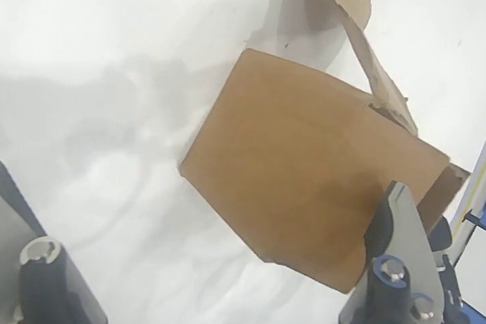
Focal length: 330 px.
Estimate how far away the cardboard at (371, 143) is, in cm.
16.2
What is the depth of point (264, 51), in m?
0.19
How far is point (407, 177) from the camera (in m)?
0.13
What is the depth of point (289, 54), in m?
0.20
